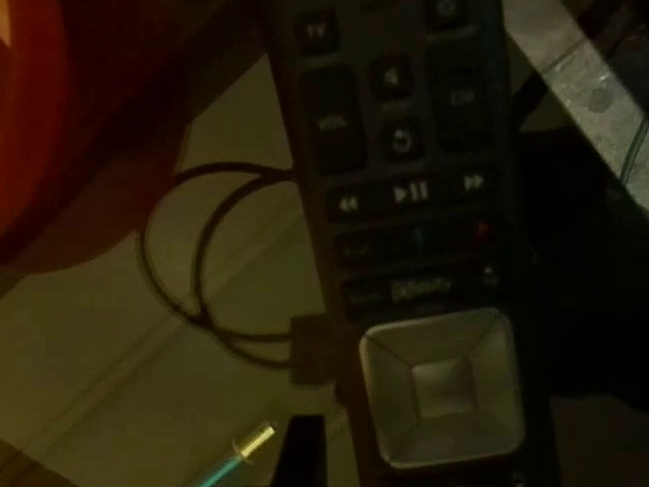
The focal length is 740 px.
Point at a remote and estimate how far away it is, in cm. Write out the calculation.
Position in the image: (390, 55)
Edges: (326, 304), (528, 278)
Span in pixels = sqrt((528 - 326)**2 + (304 - 278)**2) = 204 px
Physical span ~ 4.5 cm
Distance from the camera = focal length * physical span / span in pixels = 740 * 4.5 / 204 = 16.3 cm
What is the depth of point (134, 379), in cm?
27.6
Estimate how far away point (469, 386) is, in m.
0.167
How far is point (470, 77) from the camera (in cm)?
15.4
